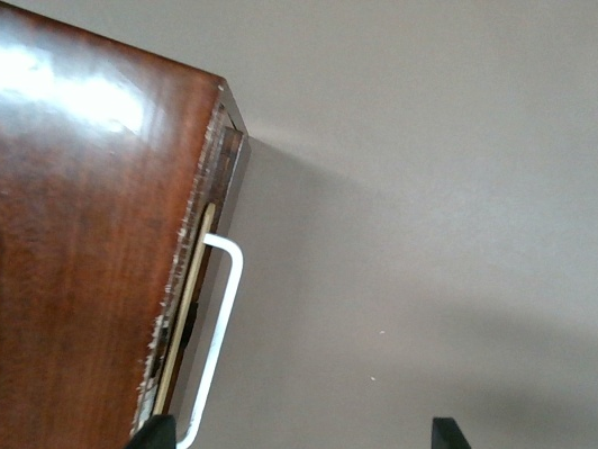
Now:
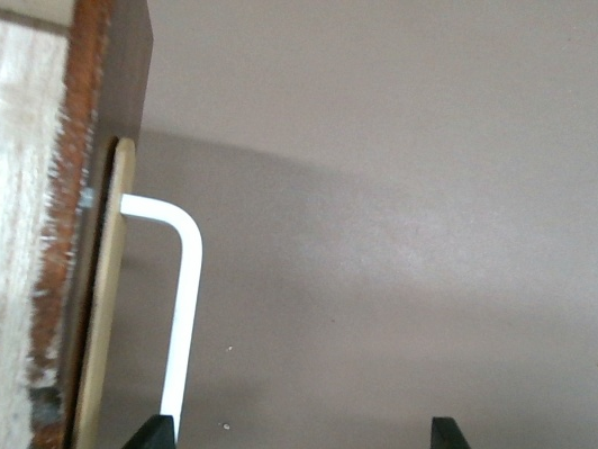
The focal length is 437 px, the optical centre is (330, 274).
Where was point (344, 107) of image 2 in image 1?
[479, 185]
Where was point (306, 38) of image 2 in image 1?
[462, 135]
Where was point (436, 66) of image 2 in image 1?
[548, 160]
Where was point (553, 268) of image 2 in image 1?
out of view
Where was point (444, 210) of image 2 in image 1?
[532, 261]
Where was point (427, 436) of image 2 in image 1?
[492, 403]
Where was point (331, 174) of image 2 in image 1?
[462, 229]
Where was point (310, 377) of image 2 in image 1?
[426, 356]
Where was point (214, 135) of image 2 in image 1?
[393, 197]
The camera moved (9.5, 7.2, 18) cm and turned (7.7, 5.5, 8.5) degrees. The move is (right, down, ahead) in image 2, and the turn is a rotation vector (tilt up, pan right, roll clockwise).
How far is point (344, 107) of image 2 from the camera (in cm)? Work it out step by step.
In image 1: (479, 185)
Lens distortion: small
Corrected for the turn = (479, 185) rotated by (-7.7, -5.5, -8.5) degrees = (421, 229)
Parallax in y = 229 - 107 = 122 px
Pixels from centre = 229 - 274 = -45 px
Depth = (focal length × move down - pixels from centre × move ahead) / parallax = (437 × 7.2 - (-45) × 18) / 122 = (3146.4 - (-810)) / 122 = 3956.4 / 122 = 32.4 cm
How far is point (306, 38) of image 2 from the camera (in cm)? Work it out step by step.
In image 1: (462, 135)
Lens distortion: small
Corrected for the turn = (462, 135) rotated by (-7.7, -5.5, -8.5) degrees = (397, 186)
Parallax in y = 186 - 38 = 148 px
Pixels from centre = 186 - 274 = -88 px
Depth = (focal length × move down - pixels from centre × move ahead) / parallax = (437 × 7.2 - (-88) × 18) / 148 = (3146.4 - (-1584)) / 148 = 4730.4 / 148 = 32.0 cm
